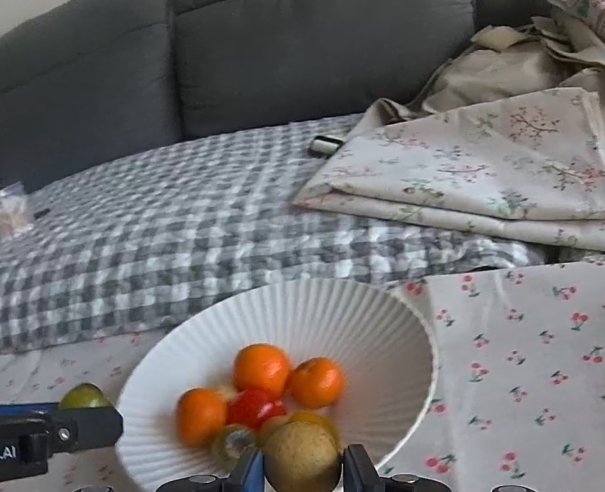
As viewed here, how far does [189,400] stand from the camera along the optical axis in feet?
0.939

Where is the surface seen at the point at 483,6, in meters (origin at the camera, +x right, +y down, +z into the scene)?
(0.317, -0.448, 0.778)

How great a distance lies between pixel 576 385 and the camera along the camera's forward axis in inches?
10.67

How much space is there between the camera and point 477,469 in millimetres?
246

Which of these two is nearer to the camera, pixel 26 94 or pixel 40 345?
pixel 40 345

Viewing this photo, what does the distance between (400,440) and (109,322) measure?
33.0cm

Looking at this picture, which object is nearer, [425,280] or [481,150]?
[425,280]

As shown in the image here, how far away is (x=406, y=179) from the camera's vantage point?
0.450 meters

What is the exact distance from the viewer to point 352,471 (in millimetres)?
107

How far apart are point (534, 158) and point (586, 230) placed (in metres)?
0.125

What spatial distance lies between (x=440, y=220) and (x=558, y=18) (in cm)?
46.0

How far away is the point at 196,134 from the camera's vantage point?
93.6 cm

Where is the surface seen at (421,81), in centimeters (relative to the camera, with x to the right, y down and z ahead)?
(19.7, -28.4, 78.8)

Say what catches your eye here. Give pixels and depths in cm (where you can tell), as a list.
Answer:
- brownish-yellow round fruit [303, 461]: 12.2 cm
- green fruit [84, 395]

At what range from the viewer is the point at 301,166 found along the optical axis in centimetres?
62.2

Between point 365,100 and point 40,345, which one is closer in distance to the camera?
point 40,345

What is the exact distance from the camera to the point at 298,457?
0.123m

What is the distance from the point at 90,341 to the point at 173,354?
0.504 feet
